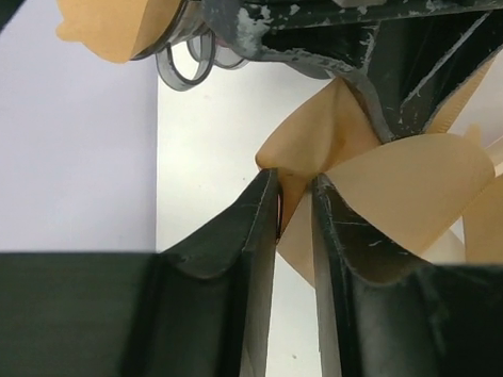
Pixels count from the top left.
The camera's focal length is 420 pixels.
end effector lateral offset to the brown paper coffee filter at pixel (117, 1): 0.101 m to the left
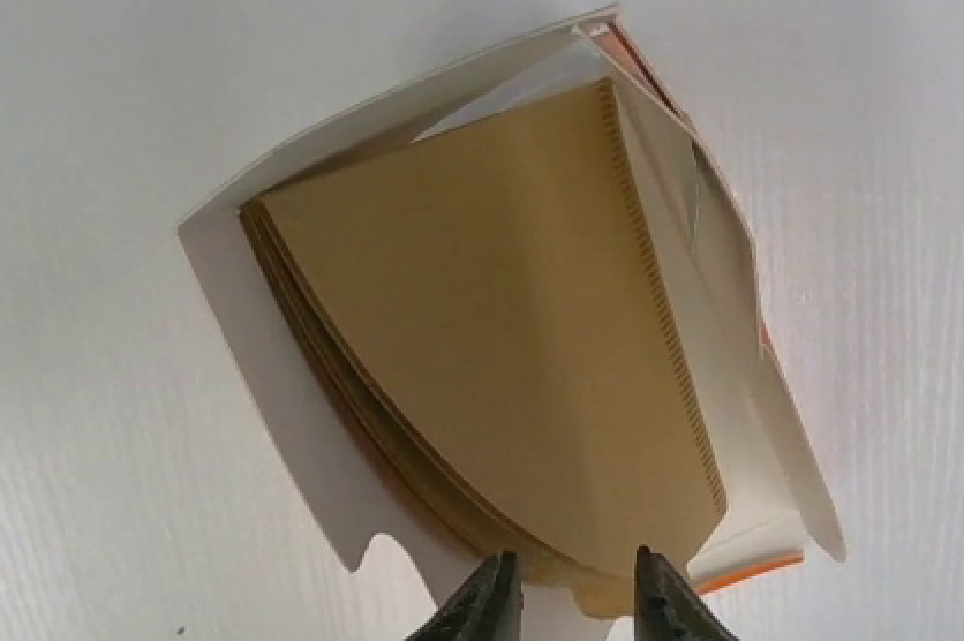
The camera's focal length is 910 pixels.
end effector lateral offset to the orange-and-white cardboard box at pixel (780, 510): 0.054 m to the right
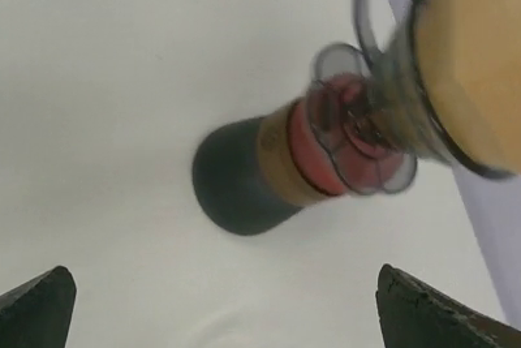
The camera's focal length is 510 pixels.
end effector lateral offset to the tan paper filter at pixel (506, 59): 0.118 m to the right
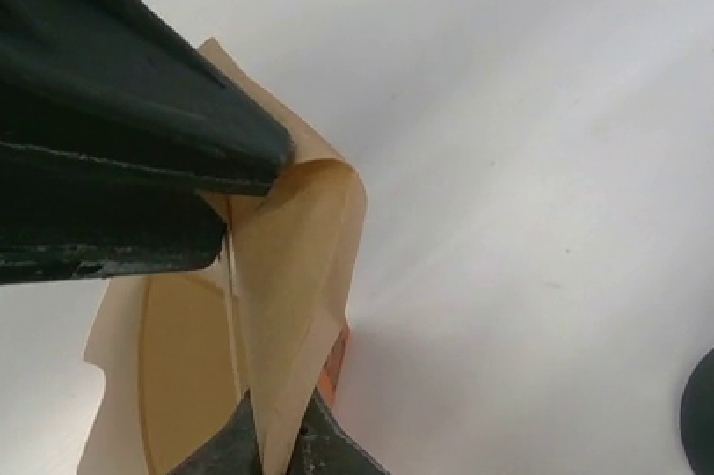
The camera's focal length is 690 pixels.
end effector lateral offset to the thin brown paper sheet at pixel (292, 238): 0.002 m to the right
